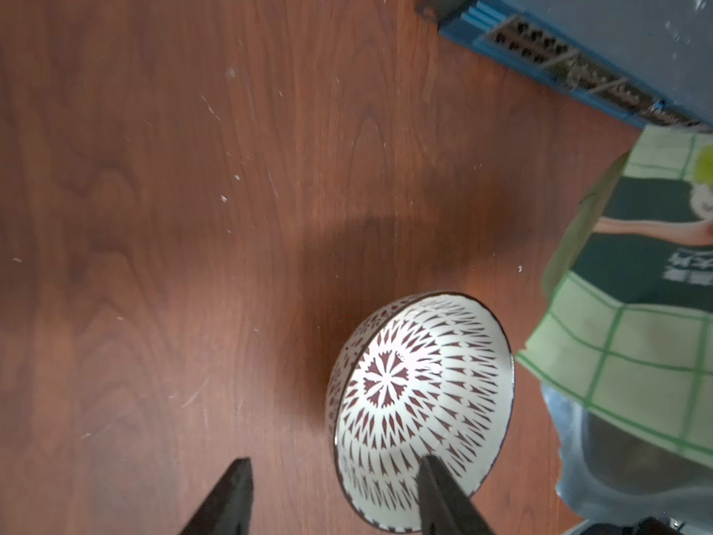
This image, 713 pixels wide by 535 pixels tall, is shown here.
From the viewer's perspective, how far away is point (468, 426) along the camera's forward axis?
20.7 centimetres

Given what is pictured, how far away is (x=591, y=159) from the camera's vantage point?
1.058ft

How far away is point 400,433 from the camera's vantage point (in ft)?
0.689

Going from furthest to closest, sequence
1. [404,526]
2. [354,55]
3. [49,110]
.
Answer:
[354,55] → [404,526] → [49,110]

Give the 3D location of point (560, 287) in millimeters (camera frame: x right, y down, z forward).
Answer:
(91, 9, 160)

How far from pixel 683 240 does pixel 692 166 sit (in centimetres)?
4.7

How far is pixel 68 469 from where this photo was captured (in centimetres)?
14.3

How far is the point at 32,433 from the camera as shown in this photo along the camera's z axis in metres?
0.136

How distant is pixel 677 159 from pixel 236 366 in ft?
0.809

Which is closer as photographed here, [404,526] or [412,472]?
[404,526]

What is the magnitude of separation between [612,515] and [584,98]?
0.284m

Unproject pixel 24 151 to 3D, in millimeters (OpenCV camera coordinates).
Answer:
(-130, -43, 129)

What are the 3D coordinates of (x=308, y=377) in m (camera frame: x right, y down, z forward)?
(-0.029, 0.060, 0.198)

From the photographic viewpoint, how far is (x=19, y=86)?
12.7cm

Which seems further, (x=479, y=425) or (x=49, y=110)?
(x=479, y=425)

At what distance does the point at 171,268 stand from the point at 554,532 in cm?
41.4

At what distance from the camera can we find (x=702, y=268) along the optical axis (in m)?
0.149

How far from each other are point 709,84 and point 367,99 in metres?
0.329

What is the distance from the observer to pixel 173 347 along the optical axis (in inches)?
6.33

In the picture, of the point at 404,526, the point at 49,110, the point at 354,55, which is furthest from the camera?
the point at 354,55

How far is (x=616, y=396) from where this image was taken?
130 mm

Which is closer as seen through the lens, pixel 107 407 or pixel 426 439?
pixel 107 407

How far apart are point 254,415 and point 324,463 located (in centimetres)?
5.6
